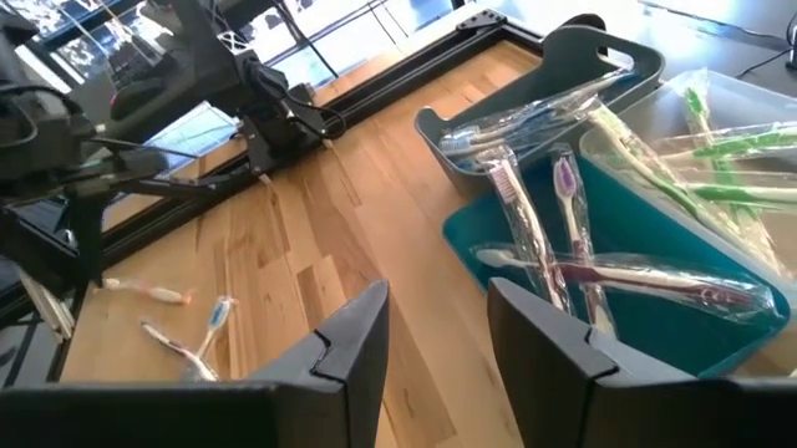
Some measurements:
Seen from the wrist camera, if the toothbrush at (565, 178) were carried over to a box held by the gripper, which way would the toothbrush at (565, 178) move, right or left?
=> Left.
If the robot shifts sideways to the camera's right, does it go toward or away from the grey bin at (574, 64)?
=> Toward.
